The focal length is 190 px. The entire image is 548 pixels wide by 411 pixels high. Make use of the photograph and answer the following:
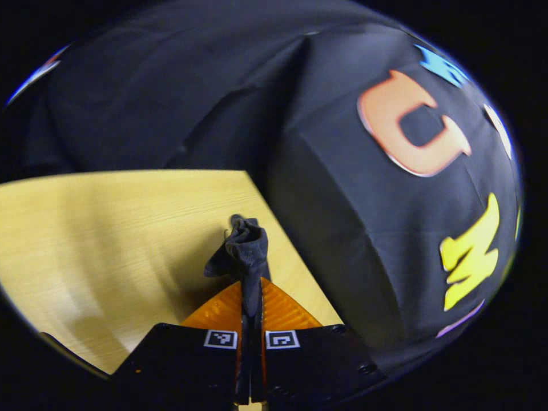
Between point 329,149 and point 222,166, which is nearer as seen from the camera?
point 329,149

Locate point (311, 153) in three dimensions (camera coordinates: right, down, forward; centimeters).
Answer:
(9.0, -13.8, 40.4)

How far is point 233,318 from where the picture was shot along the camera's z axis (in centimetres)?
7.9

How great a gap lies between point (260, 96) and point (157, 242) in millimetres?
506

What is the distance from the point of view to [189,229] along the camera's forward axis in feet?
0.825

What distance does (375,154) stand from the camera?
0.344 metres

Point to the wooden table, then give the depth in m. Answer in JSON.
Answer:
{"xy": [109, 240], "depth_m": 0.139}

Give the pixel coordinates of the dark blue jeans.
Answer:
(245,246)

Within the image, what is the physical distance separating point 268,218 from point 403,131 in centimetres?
42.4

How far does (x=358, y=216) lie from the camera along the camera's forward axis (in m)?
0.385

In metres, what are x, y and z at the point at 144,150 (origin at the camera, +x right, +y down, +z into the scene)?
(-0.452, -0.227, 0.498)

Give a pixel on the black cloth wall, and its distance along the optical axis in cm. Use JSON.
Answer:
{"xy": [326, 240], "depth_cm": 43.3}

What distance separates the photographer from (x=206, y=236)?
27.0 cm

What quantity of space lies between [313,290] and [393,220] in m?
0.285

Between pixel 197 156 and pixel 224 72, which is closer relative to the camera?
pixel 224 72

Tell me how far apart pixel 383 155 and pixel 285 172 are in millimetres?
245

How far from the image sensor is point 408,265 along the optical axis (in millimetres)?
345

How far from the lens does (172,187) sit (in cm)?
26.6

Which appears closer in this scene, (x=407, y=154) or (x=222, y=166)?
(x=407, y=154)

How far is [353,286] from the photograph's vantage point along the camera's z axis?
0.422m
